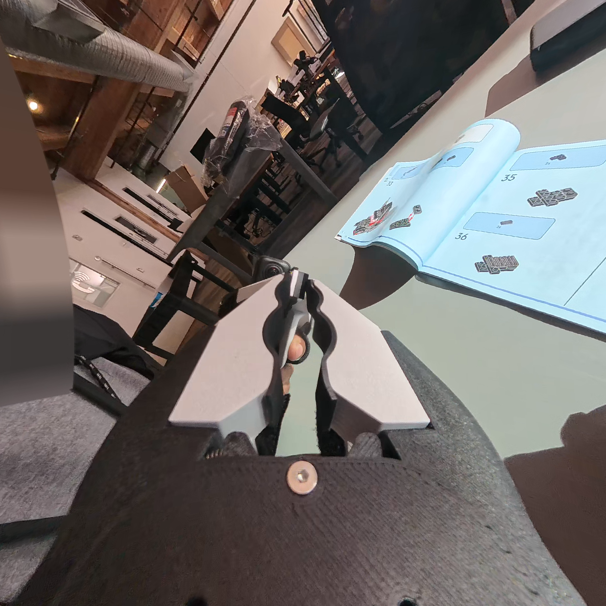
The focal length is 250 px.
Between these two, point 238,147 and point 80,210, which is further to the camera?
point 80,210

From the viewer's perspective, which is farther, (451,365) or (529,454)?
(451,365)

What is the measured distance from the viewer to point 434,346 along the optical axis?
183mm

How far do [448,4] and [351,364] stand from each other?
1.308 m

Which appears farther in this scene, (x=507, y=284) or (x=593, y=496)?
(x=507, y=284)

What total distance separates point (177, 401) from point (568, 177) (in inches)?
10.42

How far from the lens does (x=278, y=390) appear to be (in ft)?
0.260

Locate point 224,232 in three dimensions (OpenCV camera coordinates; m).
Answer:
(-0.715, -0.646, 2.319)

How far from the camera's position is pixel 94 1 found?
11.213 feet

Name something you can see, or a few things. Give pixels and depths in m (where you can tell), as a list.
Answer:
- open blue instruction booklet [491, 229]: 0.194 m
- pale table [426, 360]

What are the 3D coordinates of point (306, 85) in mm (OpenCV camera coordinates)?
(52, -2867, 3350)

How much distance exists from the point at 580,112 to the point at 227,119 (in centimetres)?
163.2

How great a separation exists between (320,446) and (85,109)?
5.838m

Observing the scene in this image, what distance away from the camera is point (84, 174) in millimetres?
4753

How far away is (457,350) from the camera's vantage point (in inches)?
6.72

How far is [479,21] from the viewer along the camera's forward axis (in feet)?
2.697

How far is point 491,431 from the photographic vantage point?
0.448 ft

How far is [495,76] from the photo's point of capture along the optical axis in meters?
0.292
